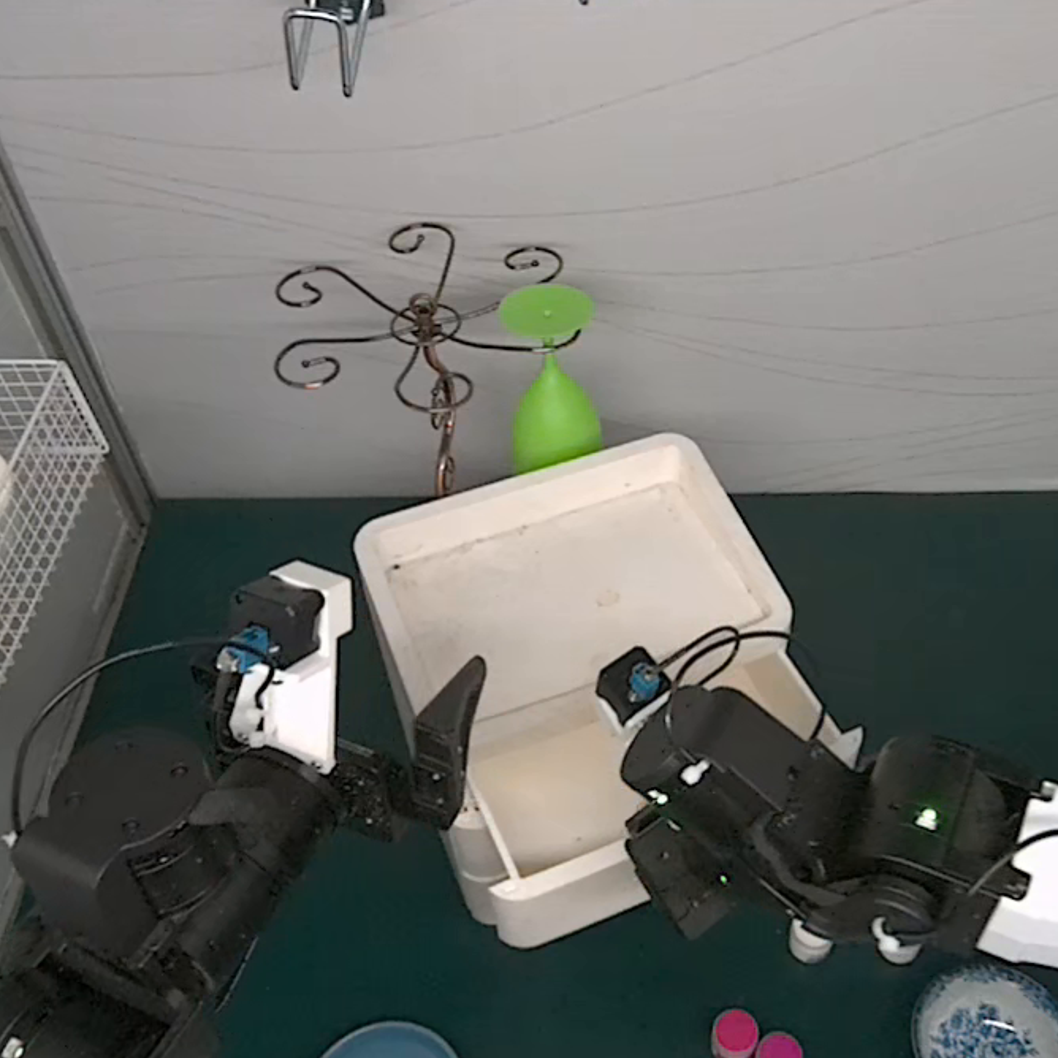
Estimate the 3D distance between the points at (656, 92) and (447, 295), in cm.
23.5
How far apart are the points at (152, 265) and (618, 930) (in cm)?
69.9
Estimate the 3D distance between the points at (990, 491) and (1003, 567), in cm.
9.6
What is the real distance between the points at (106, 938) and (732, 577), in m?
0.515
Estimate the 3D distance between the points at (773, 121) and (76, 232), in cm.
61.0
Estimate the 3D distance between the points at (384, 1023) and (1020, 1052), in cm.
46.8
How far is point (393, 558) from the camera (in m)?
0.853
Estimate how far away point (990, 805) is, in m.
0.485
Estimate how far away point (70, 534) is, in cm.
76.7
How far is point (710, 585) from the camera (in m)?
0.851
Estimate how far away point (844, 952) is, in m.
0.913
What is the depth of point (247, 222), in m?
1.008
